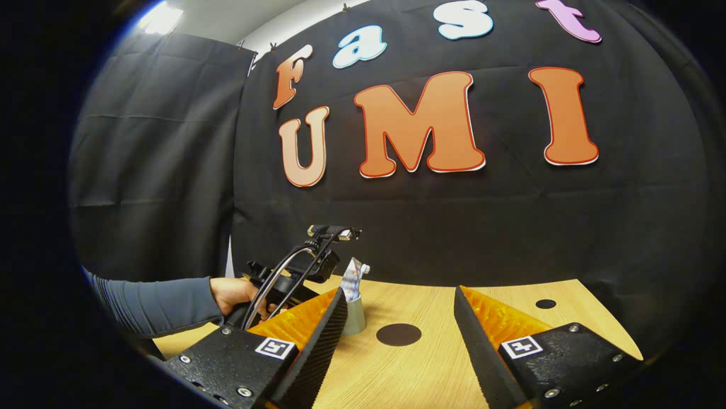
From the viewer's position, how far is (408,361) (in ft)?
0.968

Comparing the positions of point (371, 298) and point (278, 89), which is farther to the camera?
point (278, 89)

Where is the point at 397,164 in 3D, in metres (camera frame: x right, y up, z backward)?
(0.092, 0.122, -0.597)

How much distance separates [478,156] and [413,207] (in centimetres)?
22.9

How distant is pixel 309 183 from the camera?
801 millimetres

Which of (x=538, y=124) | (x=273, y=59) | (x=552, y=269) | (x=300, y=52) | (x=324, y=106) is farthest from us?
(x=273, y=59)

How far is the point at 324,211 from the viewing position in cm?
77.9

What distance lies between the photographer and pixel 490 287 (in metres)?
0.516

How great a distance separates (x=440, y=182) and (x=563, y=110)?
382mm

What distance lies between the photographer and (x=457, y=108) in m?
0.476

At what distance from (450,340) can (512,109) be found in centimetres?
58.7

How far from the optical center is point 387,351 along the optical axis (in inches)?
13.23

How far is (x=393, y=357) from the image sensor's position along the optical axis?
31.4 centimetres

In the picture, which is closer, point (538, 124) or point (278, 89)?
point (538, 124)

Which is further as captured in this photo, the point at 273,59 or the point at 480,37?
the point at 273,59

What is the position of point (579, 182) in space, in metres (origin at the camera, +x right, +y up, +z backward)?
(0.487, 0.051, -0.337)

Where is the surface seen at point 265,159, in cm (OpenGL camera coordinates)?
(-44.1, 21.7, -92.8)

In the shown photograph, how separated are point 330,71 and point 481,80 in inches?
21.39

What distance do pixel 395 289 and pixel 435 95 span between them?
63.1 centimetres

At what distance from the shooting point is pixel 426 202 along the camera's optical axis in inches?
22.59

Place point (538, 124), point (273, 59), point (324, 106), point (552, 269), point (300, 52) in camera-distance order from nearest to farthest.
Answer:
1. point (538, 124)
2. point (552, 269)
3. point (324, 106)
4. point (300, 52)
5. point (273, 59)

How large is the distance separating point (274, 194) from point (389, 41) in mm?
798

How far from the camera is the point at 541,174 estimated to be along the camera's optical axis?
39.2 cm
